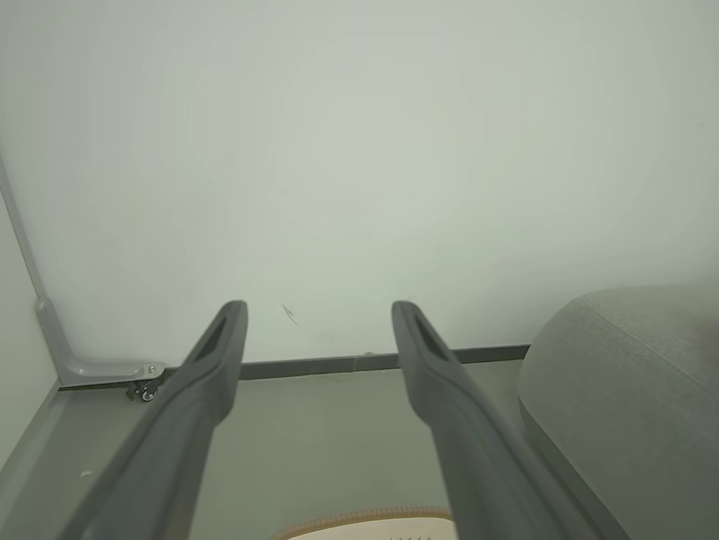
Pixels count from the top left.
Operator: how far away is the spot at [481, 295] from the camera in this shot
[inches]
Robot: 35.4 inches
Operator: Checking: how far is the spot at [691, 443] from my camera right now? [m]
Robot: 0.428 metres
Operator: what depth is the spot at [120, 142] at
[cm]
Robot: 59.9 centimetres
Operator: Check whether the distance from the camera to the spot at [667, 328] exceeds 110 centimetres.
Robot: no
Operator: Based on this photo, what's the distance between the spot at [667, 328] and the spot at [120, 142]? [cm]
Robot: 90.4 centimetres
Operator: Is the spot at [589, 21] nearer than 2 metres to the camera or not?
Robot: yes
